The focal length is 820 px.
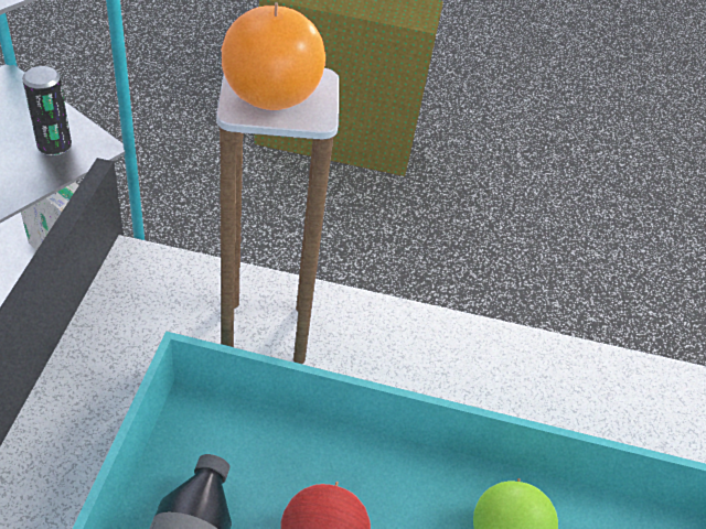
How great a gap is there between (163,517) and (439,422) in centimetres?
27.3

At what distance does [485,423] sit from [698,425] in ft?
0.874

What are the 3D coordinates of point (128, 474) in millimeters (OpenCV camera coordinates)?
(-207, 194, 747)

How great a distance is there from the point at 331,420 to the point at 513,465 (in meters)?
0.187

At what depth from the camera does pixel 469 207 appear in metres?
2.228

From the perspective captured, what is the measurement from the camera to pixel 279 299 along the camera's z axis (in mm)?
931

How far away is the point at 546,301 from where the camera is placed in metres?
2.028

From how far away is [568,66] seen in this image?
2762mm

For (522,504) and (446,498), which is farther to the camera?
(446,498)

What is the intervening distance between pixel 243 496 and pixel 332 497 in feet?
0.373

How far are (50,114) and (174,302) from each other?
470mm

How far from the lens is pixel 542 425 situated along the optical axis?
768mm

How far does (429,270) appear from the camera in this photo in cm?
205.2

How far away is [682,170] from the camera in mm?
2448

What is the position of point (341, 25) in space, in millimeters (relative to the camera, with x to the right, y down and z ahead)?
(-28, -579, 1979)

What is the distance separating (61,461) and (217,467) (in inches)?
6.31

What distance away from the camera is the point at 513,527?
27.59 inches

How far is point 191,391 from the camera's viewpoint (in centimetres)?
83.1

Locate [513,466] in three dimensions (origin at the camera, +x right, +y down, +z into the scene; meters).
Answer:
(0.160, 0.202, 0.817)
